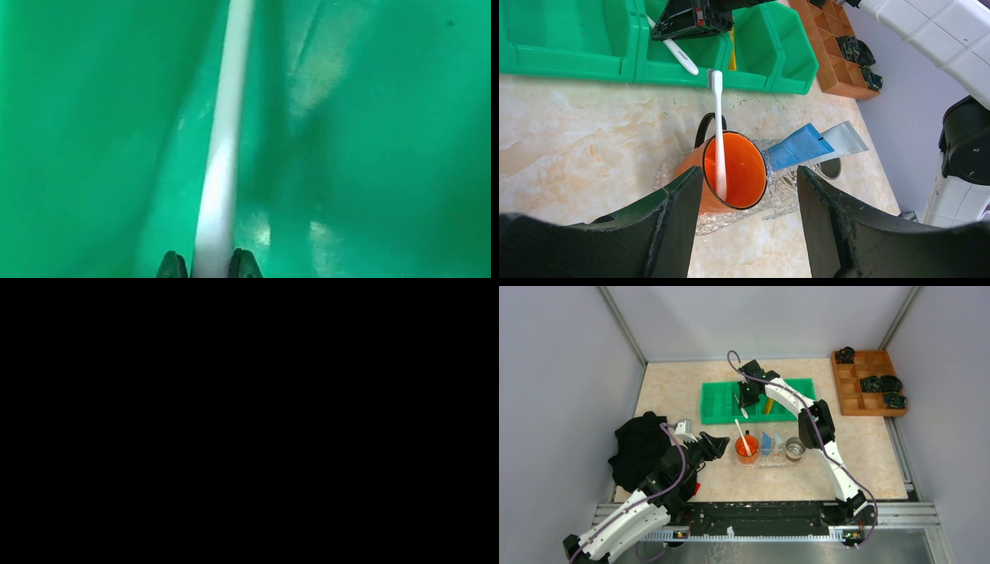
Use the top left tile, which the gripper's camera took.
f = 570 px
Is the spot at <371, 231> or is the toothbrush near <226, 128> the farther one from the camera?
The spot at <371, 231> is farther.
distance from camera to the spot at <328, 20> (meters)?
The spot at <328, 20> sits about 0.142 m away.
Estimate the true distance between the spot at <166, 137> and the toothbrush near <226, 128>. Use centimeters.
Around 3.3 cm.
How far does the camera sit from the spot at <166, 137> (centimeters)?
16.1 cm, roughly.
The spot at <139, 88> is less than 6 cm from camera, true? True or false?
false
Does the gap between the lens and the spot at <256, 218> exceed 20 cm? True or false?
false
